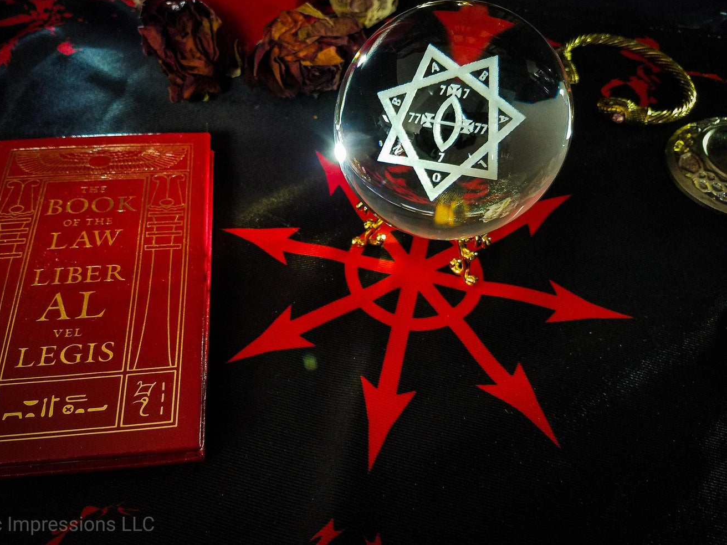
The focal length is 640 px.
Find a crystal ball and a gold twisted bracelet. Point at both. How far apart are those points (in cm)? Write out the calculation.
Crystal ball: at (452, 119), depth ≈ 24.8 cm
Gold twisted bracelet: at (628, 106), depth ≈ 32.4 cm
Gap in the image plane ≈ 10.7 cm
Depth gap = 32.4 - 24.8 = 7.6 cm
Distance = √(gap in the image plane² + depth gap²) = √(10.7² + 7.6²) = 13.1 cm
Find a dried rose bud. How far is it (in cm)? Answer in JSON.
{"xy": [303, 52], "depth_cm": 31.0}
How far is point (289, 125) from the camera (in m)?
0.334
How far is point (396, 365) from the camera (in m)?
0.265
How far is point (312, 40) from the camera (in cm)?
30.8
